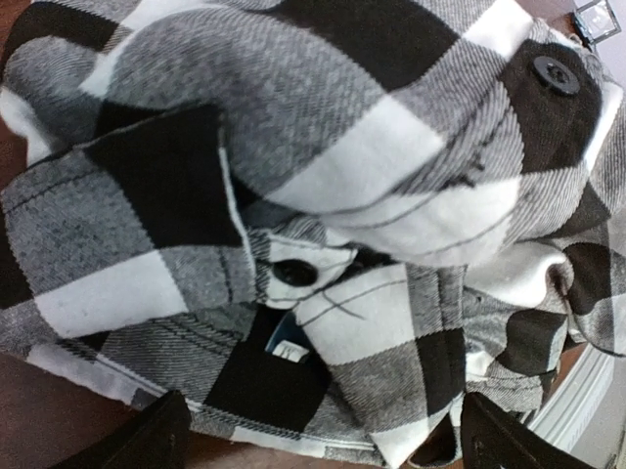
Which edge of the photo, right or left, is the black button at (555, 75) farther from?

Left.

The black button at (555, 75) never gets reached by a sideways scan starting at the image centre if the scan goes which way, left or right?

Left.

